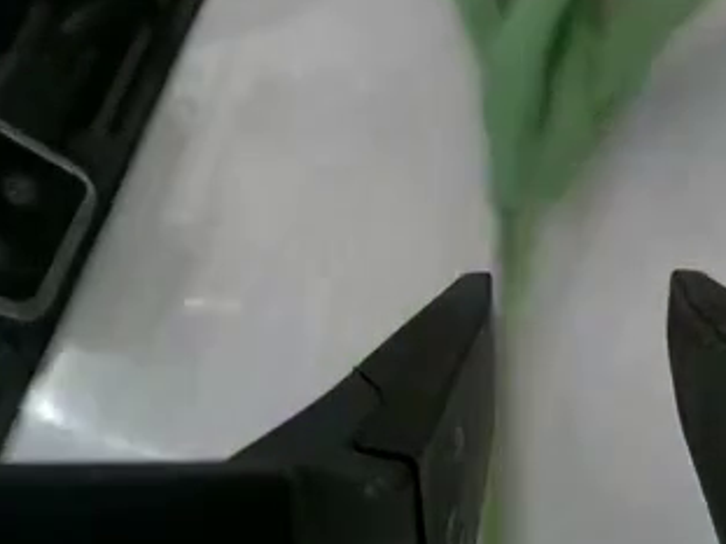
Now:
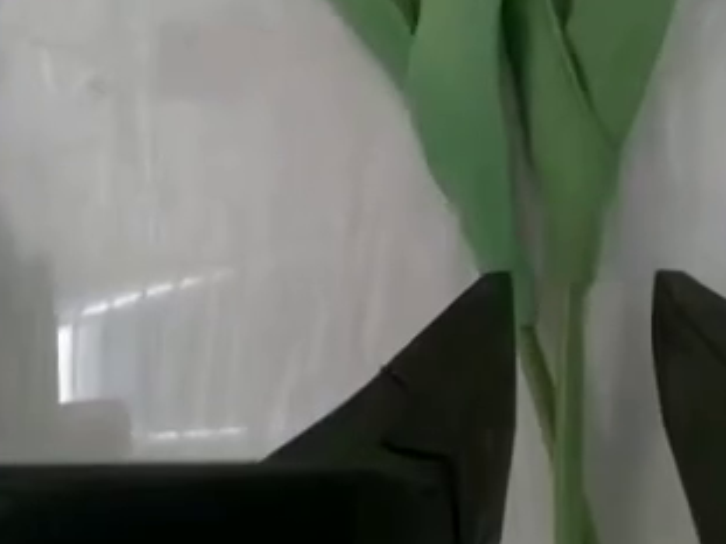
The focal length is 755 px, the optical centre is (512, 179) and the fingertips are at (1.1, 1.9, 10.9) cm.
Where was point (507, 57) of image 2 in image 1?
[549, 58]
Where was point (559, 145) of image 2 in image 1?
[563, 112]
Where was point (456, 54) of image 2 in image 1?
[523, 42]
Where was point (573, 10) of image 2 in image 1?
[602, 34]
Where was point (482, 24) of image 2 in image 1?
[543, 28]
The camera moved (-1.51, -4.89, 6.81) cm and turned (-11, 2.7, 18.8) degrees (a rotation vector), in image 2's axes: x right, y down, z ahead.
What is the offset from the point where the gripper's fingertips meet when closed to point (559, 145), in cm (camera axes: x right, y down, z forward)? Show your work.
In image 1: (563, 112)
Lens distortion: small
Without the rotation = (563, 112) rotated by (11, -2.7, -18.8) degrees = (480, -43)
Shift in y = -43 − 145 = -188 px
Pixels from centre = -43 − 179 = -222 px
Depth = (focal length × move down − pixels from centre × move ahead) / shift = (755 × (-4.89) − (-222) × 6.81) / (-188) = (-3691.95 − (-1511.82)) / (-188) = -2180.13 / (-188) = 11.6 cm
Right of the camera = (x − centre x) × depth / focal length = (559 − 512) × 11.6 / 755 = 0.7 cm
Down from the camera = (y − centre y) × depth / focal length = (145 − 179) × 11.6 / 755 = -0.5 cm
Offset = (right, down, depth) − fingertips = (0.7, -0.5, 11.6) − (1.1, 1.9, 10.9) = (-0.4, -2.4, 0.7) cm
Between the fingers? no
